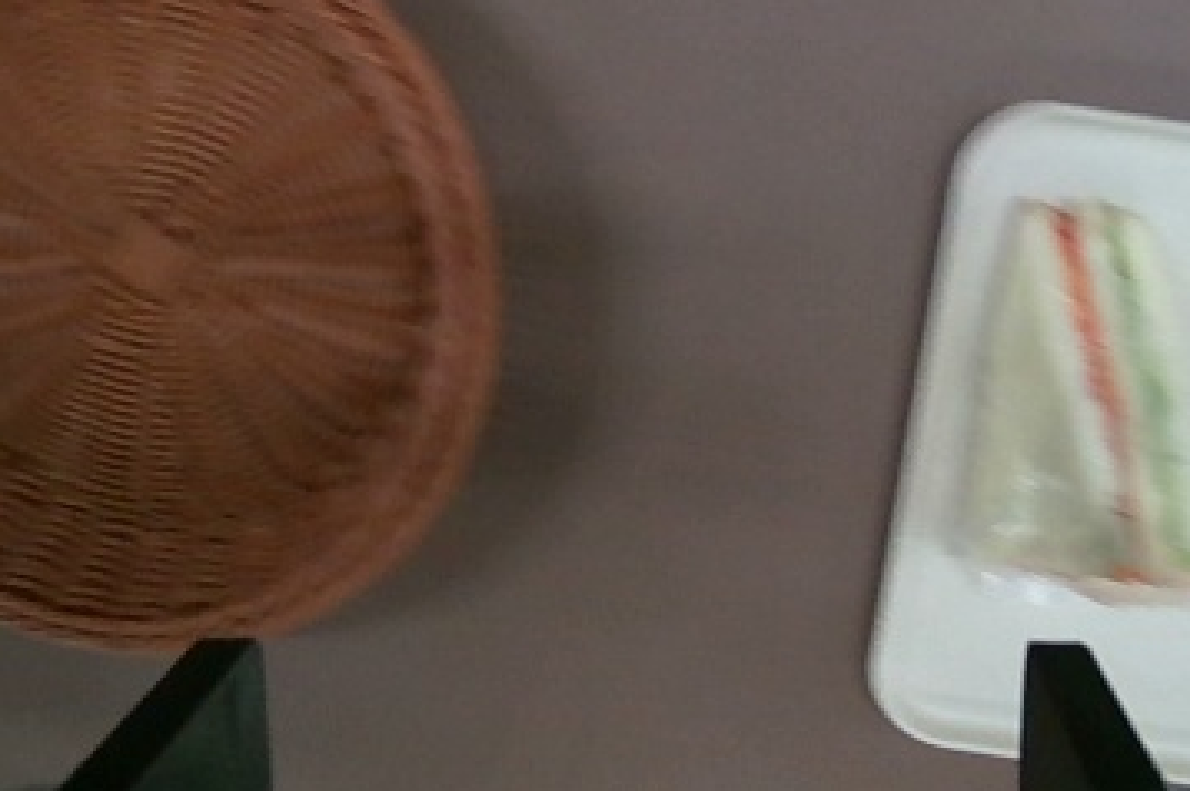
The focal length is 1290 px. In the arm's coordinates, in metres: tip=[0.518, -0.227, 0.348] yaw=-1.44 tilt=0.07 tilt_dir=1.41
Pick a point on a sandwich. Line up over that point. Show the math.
Sandwich: pixel (1105, 397)
Where the gripper would land: (775, 249)
Gap right in the image ≈ 0.127 m
Gap up in the image ≈ -0.057 m
Image right, in the arm's axes = (cos(yaw), sin(yaw)) = (cos(-1.44), sin(-1.44)) = (0.130, -0.991)
Image up, in the arm's axes = (-sin(yaw), cos(yaw)) = (0.991, 0.130)
Move = gap right × image right + gap up × image up = 0.127 × (0.130, -0.991) + (-0.057) × (0.991, 0.130) = (-0.040, -0.133) m
Goal = tip + move = (0.518, -0.227) + (-0.040, -0.133) = (0.478, -0.360) m
Distance to move = √((-0.040)² + (-0.133)²) = 0.139 m
Lined up already (within 0.02 m)? 0.139 ≥ 0.02, so no
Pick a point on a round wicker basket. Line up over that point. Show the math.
Round wicker basket: pixel (111, 264)
Where the gripper would land: (775, 249)
Gap right in the image ≈ -0.263 m
Gap up in the image ≈ -0.004 m
Image right, in the arm's axes = (cos(yaw), sin(yaw)) = (cos(-1.44), sin(-1.44)) = (0.130, -0.991)
Image up, in the arm's axes = (-sin(yaw), cos(yaw)) = (0.991, 0.130)
Move = gap right × image right + gap up × image up = -0.263 × (0.130, -0.991) + (-0.004) × (0.991, 0.130) = (-0.038, 0.260) m
Goal = tip + move = (0.518, -0.227) + (-0.038, 0.260) = (0.480, 0.033) m
Distance to move = √((-0.038)² + 0.260²) = 0.263 m
Lined up already (within 0.02 m)? 0.263 ≥ 0.02, so no
